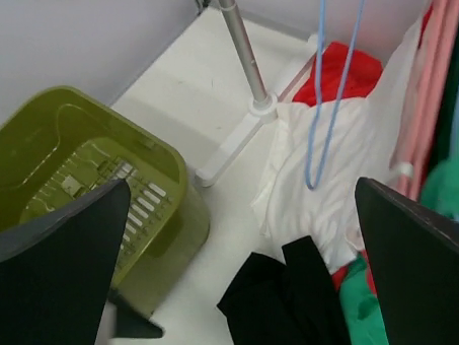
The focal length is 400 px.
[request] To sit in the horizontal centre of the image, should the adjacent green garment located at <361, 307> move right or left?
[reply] Left
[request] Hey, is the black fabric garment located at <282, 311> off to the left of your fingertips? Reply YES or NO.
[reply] NO
